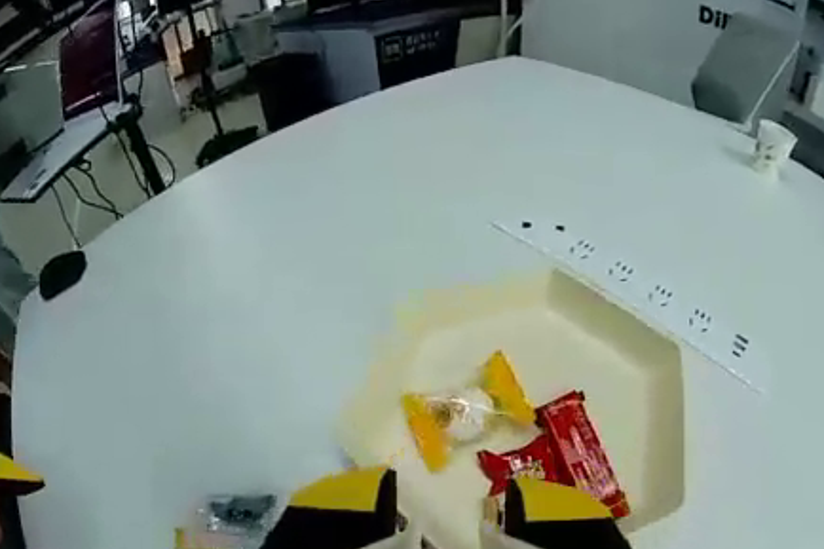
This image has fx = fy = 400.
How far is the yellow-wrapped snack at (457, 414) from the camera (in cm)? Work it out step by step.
Physical size ≈ 7.1 cm
Edges: (412, 436), (520, 385)
Size in pixels = √((520 − 412)² + (436 − 385)²) = 119 px
Distance from the camera = focal length × physical size / size in pixels = 400 × 7.1 / 119 = 23.9 cm
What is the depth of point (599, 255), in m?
0.345
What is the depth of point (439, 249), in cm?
35.8
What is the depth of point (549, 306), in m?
0.294
